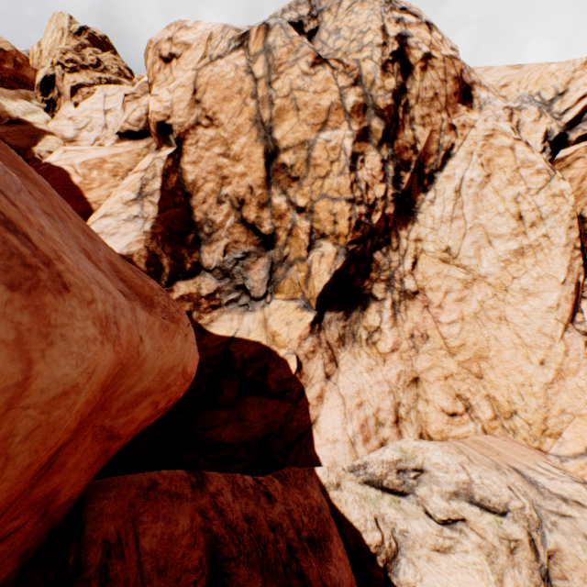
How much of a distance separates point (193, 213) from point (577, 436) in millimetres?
21719

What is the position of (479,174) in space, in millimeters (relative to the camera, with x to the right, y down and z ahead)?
(10550, -6747, 16672)

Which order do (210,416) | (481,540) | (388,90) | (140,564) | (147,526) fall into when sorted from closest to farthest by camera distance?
1. (140,564)
2. (147,526)
3. (481,540)
4. (210,416)
5. (388,90)

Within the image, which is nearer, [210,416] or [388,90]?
[210,416]

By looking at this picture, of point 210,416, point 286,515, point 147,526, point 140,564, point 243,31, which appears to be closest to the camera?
point 140,564

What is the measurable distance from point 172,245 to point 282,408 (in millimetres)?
10367

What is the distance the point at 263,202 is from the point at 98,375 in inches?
546

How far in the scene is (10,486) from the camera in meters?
2.44

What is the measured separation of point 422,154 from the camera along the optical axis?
1638 cm

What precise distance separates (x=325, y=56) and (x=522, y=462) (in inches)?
813

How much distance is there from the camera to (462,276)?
15.9 m

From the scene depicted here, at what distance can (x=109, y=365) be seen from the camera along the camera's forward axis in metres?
3.38

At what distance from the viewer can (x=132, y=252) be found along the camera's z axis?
45.3 feet

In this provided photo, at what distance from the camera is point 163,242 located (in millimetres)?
15578

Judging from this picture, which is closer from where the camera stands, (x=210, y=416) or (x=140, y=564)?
(x=140, y=564)

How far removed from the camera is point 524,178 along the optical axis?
16.6 m

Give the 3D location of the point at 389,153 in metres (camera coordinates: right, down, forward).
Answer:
(4.98, -7.27, 15.26)

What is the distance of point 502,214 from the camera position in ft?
53.9

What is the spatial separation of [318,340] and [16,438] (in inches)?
501

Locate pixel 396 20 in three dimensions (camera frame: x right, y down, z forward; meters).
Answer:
(5.33, -14.11, 15.17)

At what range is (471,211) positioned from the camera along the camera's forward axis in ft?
53.9

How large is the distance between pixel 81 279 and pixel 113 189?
1854 cm

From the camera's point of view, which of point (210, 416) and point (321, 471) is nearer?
point (321, 471)
